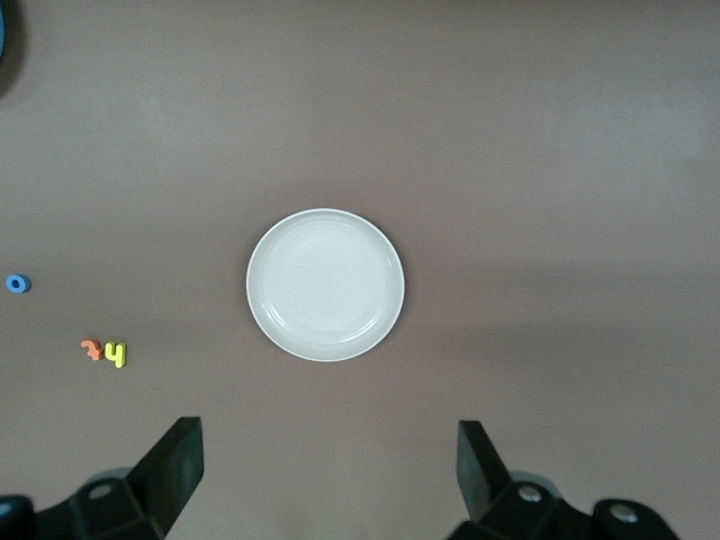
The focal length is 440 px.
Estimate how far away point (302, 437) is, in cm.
62.1
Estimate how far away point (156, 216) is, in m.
0.557
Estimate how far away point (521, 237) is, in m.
0.557
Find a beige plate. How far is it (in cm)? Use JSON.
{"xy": [326, 282], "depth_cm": 56.8}
